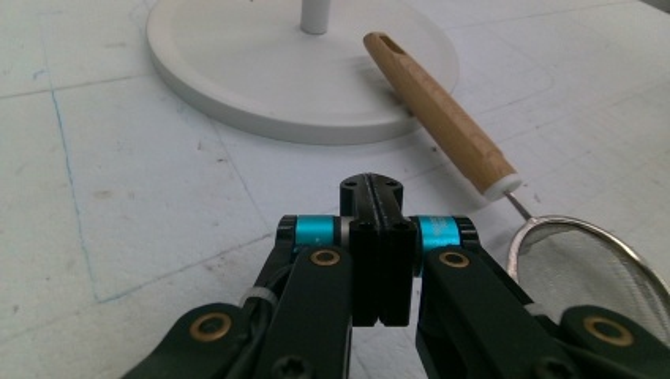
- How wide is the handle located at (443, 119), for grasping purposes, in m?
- 0.020 m
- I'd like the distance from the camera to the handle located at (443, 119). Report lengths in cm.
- 17.1 cm
